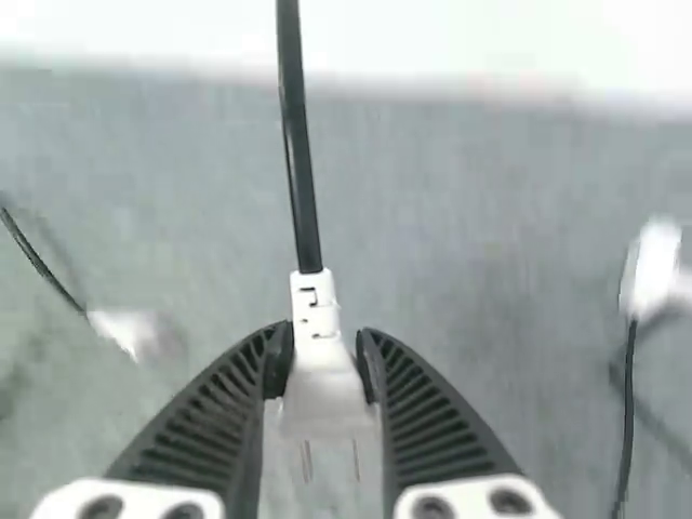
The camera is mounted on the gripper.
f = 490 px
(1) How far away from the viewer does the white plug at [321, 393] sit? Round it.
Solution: 12 cm
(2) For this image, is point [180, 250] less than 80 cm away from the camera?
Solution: yes
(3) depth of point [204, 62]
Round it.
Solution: 39 cm
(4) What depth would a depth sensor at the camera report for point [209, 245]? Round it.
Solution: 33 cm
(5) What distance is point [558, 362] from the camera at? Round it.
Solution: 31 cm
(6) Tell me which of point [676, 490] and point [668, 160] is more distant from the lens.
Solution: point [668, 160]
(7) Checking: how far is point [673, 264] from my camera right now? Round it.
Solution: 33 cm
